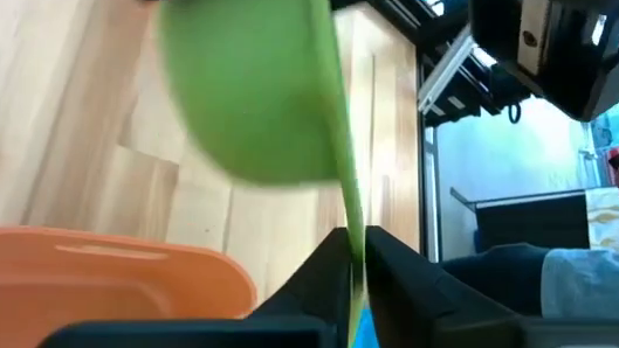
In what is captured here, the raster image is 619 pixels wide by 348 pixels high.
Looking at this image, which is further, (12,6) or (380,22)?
(380,22)

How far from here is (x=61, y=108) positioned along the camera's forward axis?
0.232 m

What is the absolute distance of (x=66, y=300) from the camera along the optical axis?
20.9cm

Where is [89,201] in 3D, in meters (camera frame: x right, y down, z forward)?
(-0.133, 0.017, 0.232)

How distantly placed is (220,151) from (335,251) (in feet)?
0.115

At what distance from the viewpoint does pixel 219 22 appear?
7.8cm

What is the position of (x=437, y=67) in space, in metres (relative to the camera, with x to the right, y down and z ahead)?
(0.191, -0.160, 0.562)

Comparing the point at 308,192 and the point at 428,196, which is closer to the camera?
the point at 308,192

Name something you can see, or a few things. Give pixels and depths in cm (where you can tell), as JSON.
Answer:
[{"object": "flat green handle", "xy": [352, 238]}, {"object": "bowl", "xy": [255, 81], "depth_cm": 8.0}]

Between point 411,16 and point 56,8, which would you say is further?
point 411,16

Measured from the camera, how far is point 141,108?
0.269 metres

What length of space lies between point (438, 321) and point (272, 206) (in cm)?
28.4

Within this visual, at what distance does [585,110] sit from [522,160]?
8.833 ft

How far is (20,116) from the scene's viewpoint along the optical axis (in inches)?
8.51

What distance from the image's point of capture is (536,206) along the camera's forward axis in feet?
5.636

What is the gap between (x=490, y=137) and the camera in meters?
2.210

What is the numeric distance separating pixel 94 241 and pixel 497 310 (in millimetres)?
165

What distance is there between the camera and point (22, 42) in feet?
0.738
